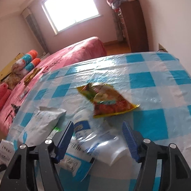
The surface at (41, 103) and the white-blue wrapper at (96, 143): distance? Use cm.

About 24.5 centimeters

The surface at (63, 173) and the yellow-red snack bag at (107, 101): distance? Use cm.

About 14.4 centimeters

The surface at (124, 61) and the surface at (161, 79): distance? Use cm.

About 13.2 centimeters

